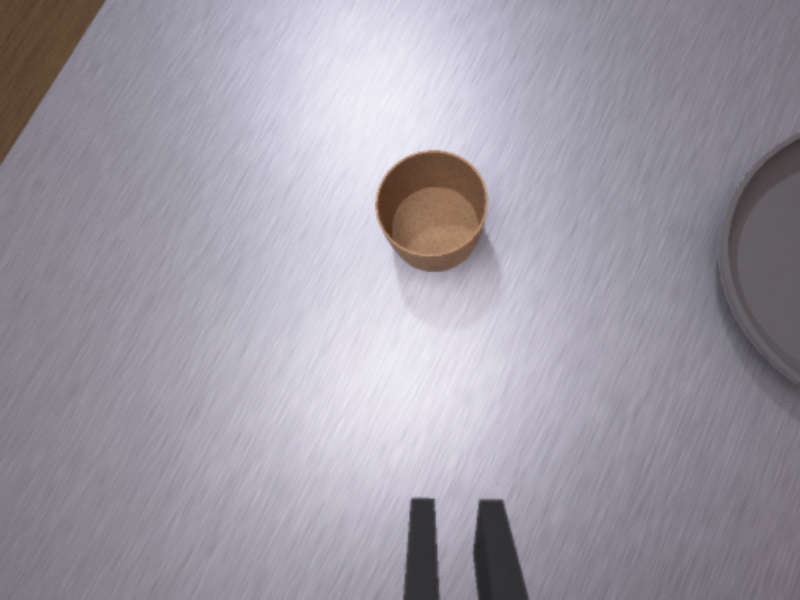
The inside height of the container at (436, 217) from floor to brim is 4.0cm.
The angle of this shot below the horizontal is 77 degrees.
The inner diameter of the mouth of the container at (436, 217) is 5.9cm.
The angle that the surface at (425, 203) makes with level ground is 0 degrees.
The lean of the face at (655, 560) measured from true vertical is 90 degrees.
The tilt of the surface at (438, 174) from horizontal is 86 degrees.
